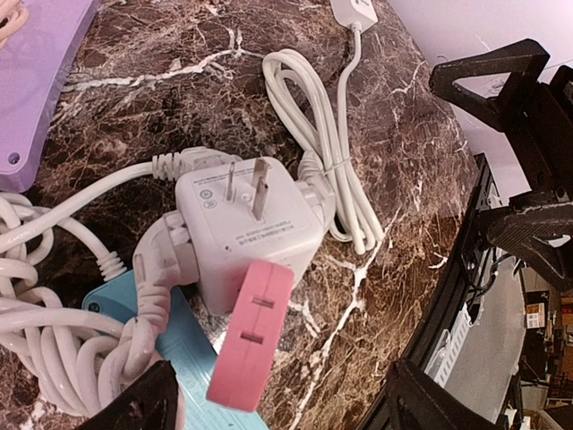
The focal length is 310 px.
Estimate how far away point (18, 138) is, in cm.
10.0
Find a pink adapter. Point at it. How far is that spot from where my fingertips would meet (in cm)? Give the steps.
Where the fingertips would meet: at (286, 379), depth ≈ 9.2 cm
Pink adapter: at (243, 365), depth ≈ 8.4 cm
Ahead = object depth - fingertip depth = 8.4 - 9.2 = -0.8 cm
Right of the fingertips ≈ -1.3 cm
Down from the fingertips ≈ -1.0 cm
Distance = sqrt(ahead^2 + right^2 + down^2) = sqrt((-0.8)^2 + (-1.3)^2 + (-1.0)^2) = 1.8 cm
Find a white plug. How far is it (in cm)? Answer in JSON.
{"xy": [351, 12], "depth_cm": 29.9}
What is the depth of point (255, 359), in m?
0.085
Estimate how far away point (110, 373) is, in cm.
8.2
